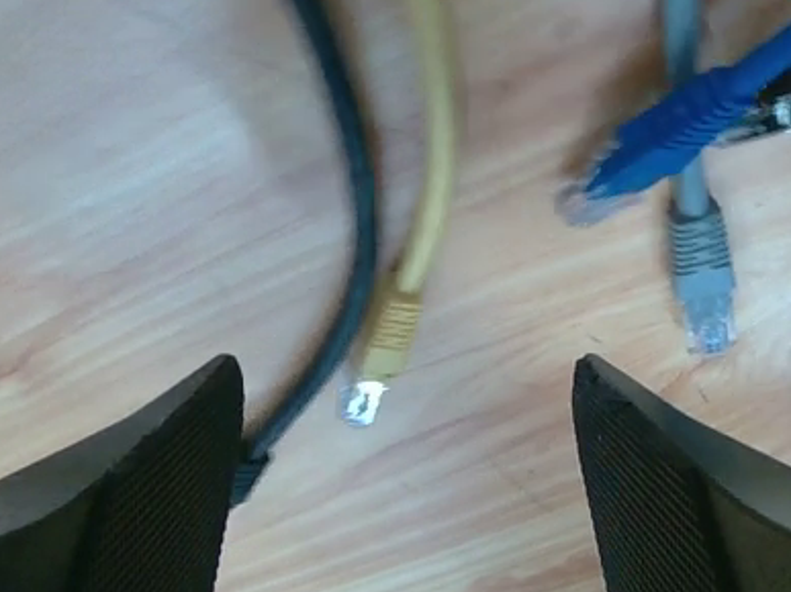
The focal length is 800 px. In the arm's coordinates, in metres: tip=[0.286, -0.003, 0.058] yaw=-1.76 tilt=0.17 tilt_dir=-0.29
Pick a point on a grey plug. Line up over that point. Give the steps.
Grey plug: pixel (704, 262)
Spot straight below the gripper: (406, 251)
Gap right in the picture ≈ 0.066 m
Gap up in the picture ≈ -0.001 m
Picture right, in the arm's axes = (cos(yaw), sin(yaw)) = (cos(-1.76), sin(-1.76)) = (-0.188, -0.982)
Picture up, in the arm's axes = (-sin(yaw), cos(yaw)) = (0.982, -0.188)
Move = gap right * picture right + gap up * picture up = 0.066 * (-0.188, -0.982) + (-0.001) * (0.982, -0.188) = (-0.013, -0.065) m
Target = tip + move = (0.286, -0.003) + (-0.013, -0.065) = (0.273, -0.068) m
Distance to move = sqrt((-0.013)^2 + (-0.065)^2) = 0.066 m
Already lined up (within 0.02 m)? 0.066 >= 0.02, so no
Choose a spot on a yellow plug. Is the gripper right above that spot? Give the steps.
Yellow plug: pixel (389, 329)
Spot straight below the gripper: (406, 251)
Gap right in the picture ≈ -0.005 m
Gap up in the picture ≈ -0.022 m
Picture right, in the arm's axes = (cos(yaw), sin(yaw)) = (cos(-1.76), sin(-1.76)) = (-0.188, -0.982)
Picture up, in the arm's axes = (-sin(yaw), cos(yaw)) = (0.982, -0.188)
Move = gap right * picture right + gap up * picture up = -0.005 * (-0.188, -0.982) + (-0.022) * (0.982, -0.188) = (-0.021, 0.009) m
Target = tip + move = (0.286, -0.003) + (-0.021, 0.009) = (0.265, 0.006) m
Distance to move = sqrt((-0.021)^2 + 0.009^2) = 0.023 m
Lined up (within 0.02 m)? 0.023 >= 0.02, so no
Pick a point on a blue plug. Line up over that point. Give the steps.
Blue plug: pixel (669, 139)
Spot straight below the gripper: (406, 251)
Gap right in the picture ≈ 0.047 m
Gap up in the picture ≈ 0.038 m
Picture right, in the arm's axes = (cos(yaw), sin(yaw)) = (cos(-1.76), sin(-1.76)) = (-0.188, -0.982)
Picture up, in the arm's axes = (-sin(yaw), cos(yaw)) = (0.982, -0.188)
Move = gap right * picture right + gap up * picture up = 0.047 * (-0.188, -0.982) + 0.038 * (0.982, -0.188) = (0.028, -0.053) m
Target = tip + move = (0.286, -0.003) + (0.028, -0.053) = (0.314, -0.056) m
Distance to move = sqrt(0.028^2 + (-0.053)^2) = 0.060 m
Already lined up (within 0.02 m)? 0.060 >= 0.02, so no
